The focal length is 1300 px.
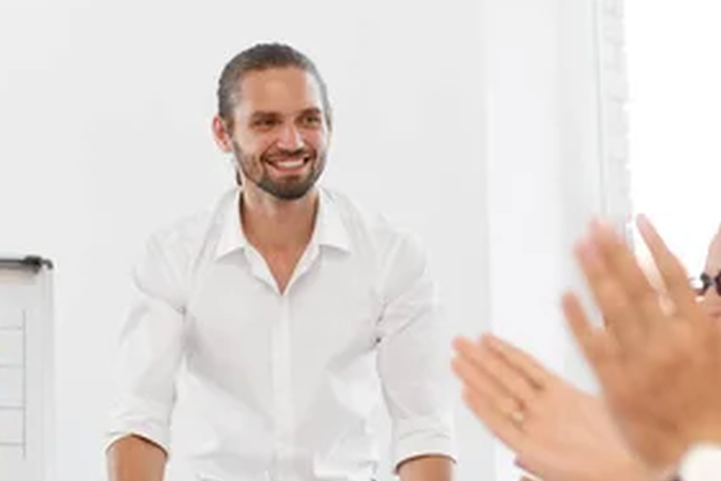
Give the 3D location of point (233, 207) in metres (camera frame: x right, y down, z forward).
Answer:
(-0.25, -0.07, 2.56)

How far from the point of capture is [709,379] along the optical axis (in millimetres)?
904

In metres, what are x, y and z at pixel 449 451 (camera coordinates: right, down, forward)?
(0.16, 0.38, 2.35)

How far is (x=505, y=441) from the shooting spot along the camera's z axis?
3.91ft

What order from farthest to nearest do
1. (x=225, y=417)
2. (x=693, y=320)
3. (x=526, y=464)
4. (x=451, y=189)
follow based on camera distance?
(x=451, y=189)
(x=225, y=417)
(x=526, y=464)
(x=693, y=320)

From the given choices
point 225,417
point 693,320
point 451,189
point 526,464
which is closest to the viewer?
point 693,320

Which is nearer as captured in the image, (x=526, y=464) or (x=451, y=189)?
(x=526, y=464)

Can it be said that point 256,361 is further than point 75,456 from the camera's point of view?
No

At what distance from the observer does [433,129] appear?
3140mm

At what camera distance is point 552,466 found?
1.15 m

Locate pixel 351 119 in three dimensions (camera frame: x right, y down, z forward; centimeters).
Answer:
(-2, -30, 329)

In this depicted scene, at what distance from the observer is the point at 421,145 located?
316 centimetres

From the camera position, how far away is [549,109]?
130 inches

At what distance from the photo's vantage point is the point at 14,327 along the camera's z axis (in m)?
2.87

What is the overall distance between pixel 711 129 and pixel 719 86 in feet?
0.35

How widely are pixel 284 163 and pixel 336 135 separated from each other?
2.89 feet

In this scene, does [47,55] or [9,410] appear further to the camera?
[47,55]

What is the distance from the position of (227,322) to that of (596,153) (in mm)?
1290

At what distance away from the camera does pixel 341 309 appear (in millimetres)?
2485

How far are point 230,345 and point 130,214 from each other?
4.51 feet

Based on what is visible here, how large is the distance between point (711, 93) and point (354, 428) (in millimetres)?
1384

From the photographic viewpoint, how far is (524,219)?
3161 millimetres

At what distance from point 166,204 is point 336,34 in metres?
0.71
